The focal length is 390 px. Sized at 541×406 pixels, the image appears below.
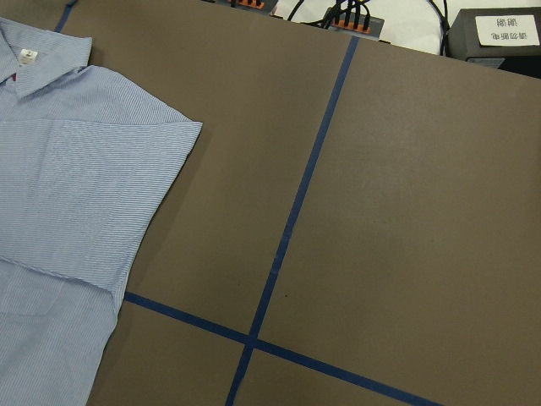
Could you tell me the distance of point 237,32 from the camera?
526 millimetres

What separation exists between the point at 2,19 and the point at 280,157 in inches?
17.81

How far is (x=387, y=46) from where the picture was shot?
1.658 feet

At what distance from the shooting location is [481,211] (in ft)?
1.45

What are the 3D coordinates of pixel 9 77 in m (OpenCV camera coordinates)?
(-0.354, -0.168, 0.526)

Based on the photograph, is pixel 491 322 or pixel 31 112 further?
pixel 31 112

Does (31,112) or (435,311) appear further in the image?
(31,112)

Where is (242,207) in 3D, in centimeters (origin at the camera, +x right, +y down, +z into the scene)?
(-3.5, 0.7, 46.0)

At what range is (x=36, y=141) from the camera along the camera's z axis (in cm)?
49.7

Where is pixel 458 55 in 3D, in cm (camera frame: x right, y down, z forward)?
(27.0, -21.1, 56.3)

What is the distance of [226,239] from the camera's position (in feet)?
1.48

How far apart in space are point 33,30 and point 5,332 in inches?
16.00

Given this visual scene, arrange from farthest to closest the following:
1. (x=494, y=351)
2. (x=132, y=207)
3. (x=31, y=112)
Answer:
(x=31, y=112) > (x=132, y=207) > (x=494, y=351)

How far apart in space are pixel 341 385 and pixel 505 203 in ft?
0.89

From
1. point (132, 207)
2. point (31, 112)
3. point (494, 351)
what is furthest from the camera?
point (31, 112)

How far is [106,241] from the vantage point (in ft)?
1.49

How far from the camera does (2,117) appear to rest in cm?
51.2

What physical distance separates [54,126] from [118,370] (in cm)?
31.2

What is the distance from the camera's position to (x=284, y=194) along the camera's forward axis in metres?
0.46

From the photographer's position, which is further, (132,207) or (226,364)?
(132,207)

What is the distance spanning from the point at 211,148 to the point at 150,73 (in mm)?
141

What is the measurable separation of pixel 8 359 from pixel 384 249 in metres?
0.43

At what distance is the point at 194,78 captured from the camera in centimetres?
51.2
